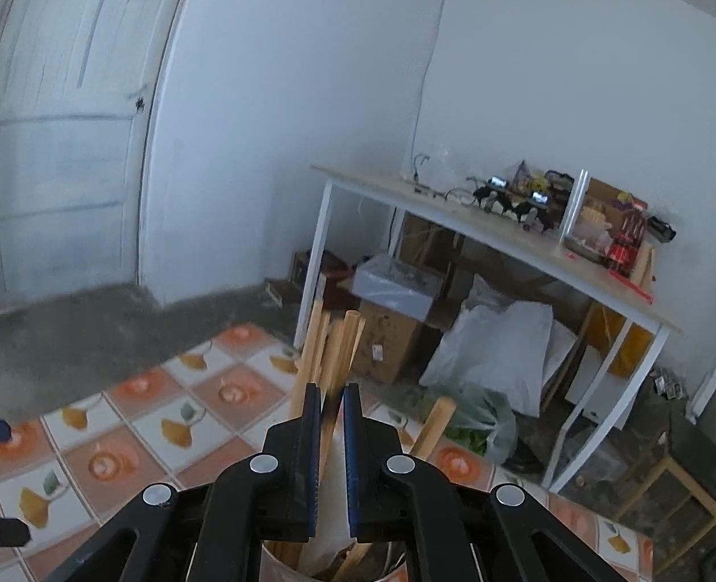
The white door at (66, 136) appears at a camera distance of 95.5 cm.
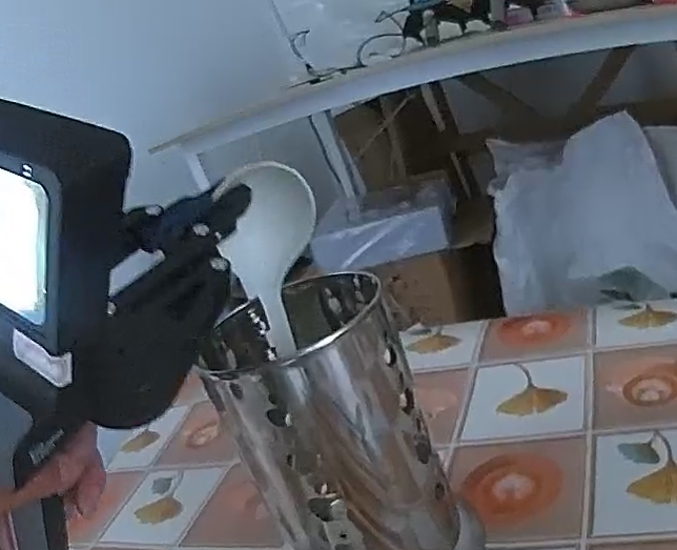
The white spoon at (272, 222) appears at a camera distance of 33.6 cm.
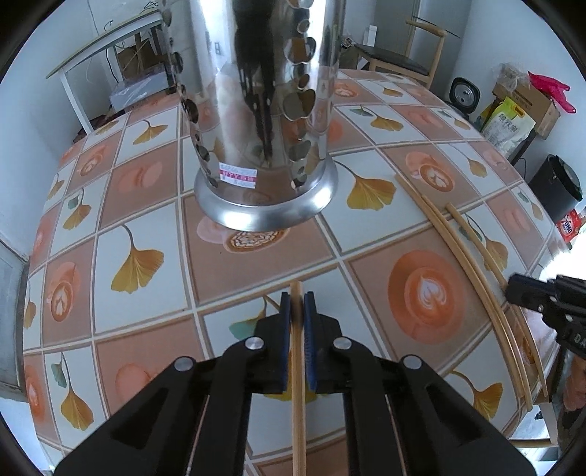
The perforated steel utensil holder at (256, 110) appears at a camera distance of 8.8 cm.
